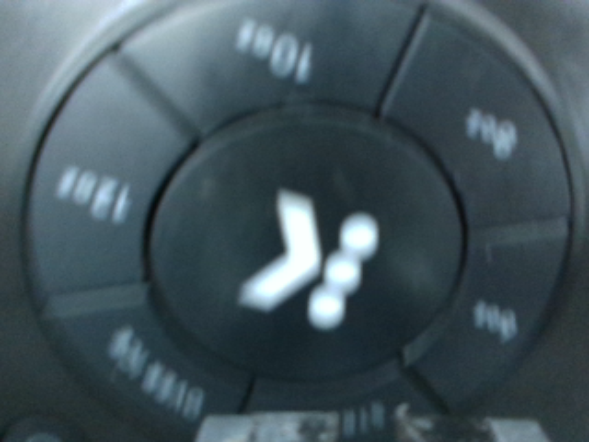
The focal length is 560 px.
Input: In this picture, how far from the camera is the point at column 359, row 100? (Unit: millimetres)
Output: That's 61 millimeters.
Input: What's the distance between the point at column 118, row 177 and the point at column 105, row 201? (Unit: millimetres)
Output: The distance is about 3 millimeters.
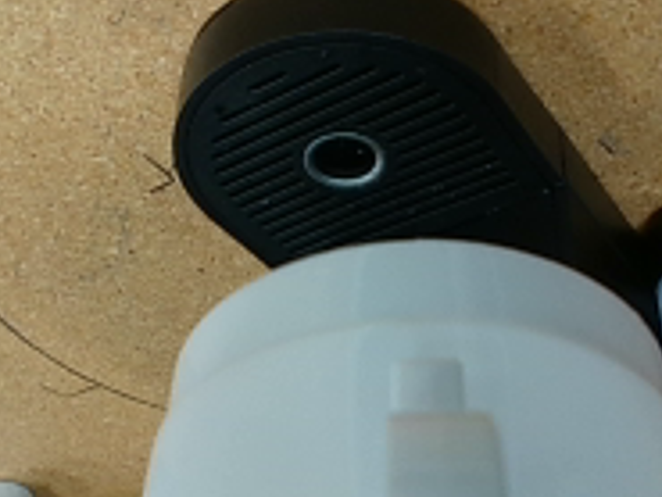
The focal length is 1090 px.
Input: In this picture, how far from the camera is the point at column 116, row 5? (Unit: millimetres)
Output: That's 364 millimeters.
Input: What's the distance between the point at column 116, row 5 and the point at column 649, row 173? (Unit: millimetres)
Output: The distance is about 208 millimeters.
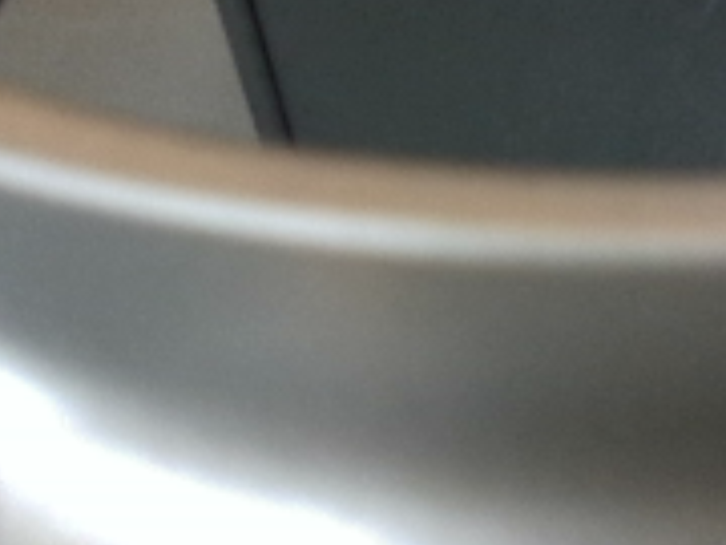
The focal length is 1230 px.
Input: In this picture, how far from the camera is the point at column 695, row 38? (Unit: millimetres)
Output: That's 175 millimeters.
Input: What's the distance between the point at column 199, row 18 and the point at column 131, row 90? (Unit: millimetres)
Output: The distance is about 47 millimeters.
